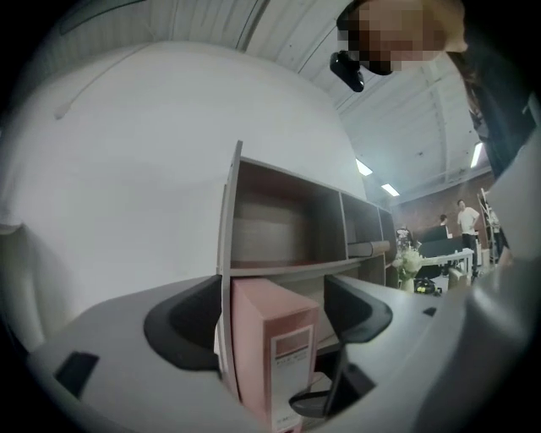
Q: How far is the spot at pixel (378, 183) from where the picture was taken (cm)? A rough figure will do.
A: About 321 cm.
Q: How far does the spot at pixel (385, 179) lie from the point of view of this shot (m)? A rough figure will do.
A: About 2.95 m.
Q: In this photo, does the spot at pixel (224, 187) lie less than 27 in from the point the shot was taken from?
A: Yes.
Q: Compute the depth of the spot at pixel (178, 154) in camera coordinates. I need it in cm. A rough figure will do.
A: About 31 cm.
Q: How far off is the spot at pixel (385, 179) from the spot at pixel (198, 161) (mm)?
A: About 4497 mm.
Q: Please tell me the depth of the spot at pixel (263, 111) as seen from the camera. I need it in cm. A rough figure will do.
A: About 51 cm.
